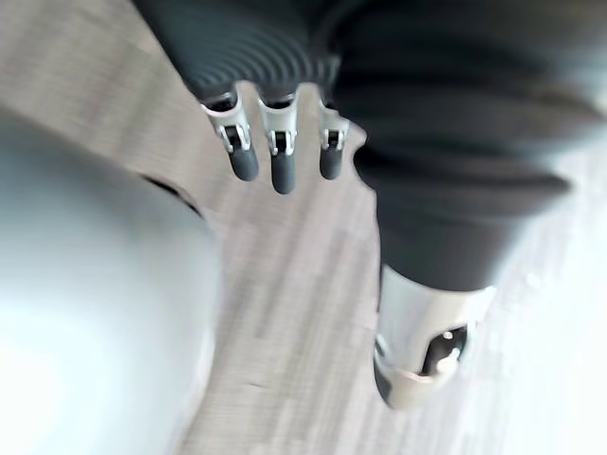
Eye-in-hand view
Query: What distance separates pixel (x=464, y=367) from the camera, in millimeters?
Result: 1042 mm
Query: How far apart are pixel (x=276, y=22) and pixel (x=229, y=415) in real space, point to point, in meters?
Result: 0.713 m
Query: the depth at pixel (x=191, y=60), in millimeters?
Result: 78 mm
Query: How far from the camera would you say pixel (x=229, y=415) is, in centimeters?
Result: 60.8 cm
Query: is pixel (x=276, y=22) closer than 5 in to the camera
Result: yes
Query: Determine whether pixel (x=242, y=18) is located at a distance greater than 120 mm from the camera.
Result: no
